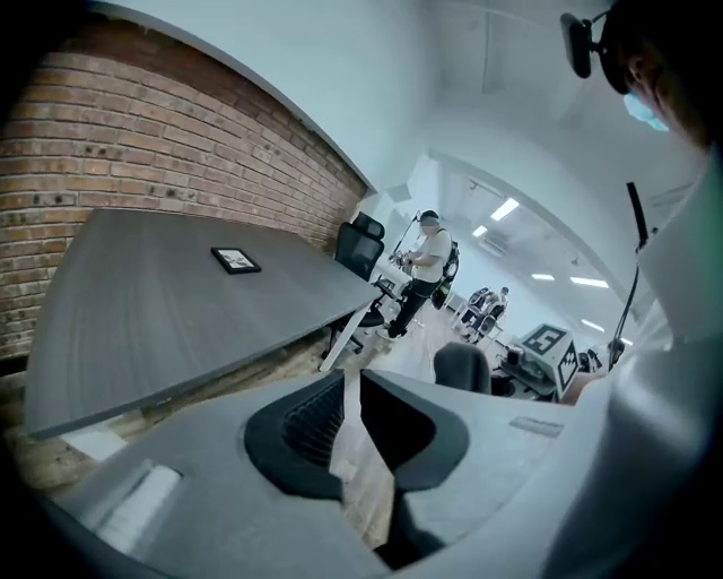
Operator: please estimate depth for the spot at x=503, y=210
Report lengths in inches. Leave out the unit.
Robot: 115.7
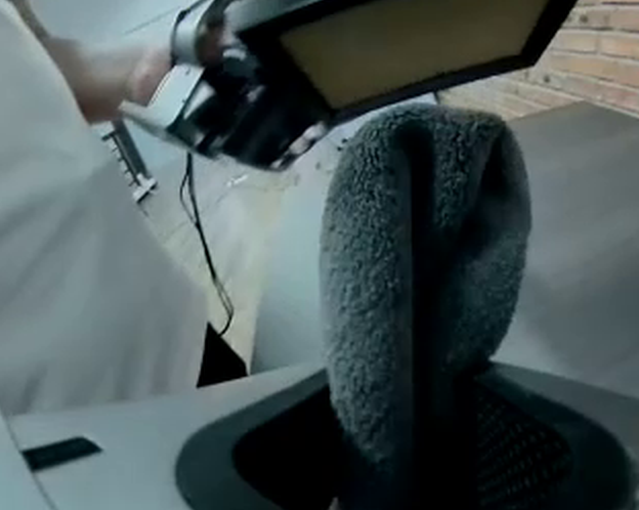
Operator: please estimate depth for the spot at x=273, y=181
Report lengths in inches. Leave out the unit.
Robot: 122.2
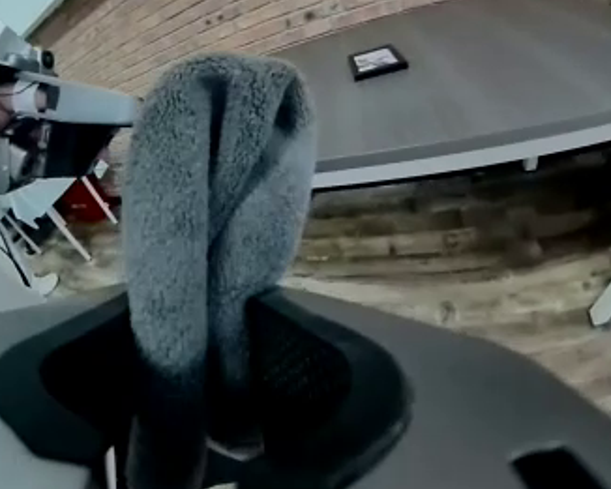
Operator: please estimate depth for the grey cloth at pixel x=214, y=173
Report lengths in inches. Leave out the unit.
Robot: 3.2
